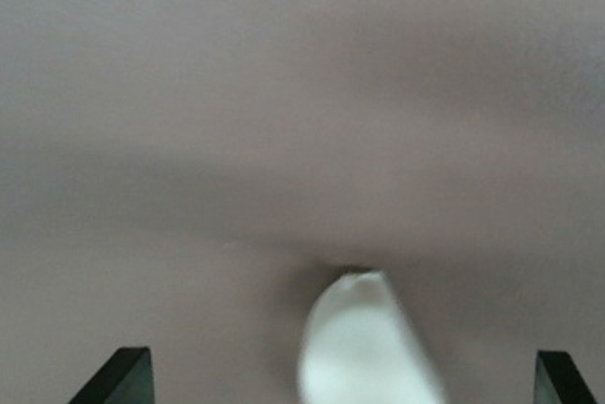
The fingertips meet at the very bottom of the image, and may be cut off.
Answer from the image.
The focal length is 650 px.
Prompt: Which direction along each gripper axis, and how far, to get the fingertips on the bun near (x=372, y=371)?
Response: 0.6 centimetres right, then 2.2 centimetres down, then 5.8 centimetres forward

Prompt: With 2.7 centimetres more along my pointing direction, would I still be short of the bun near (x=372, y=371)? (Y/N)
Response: Y

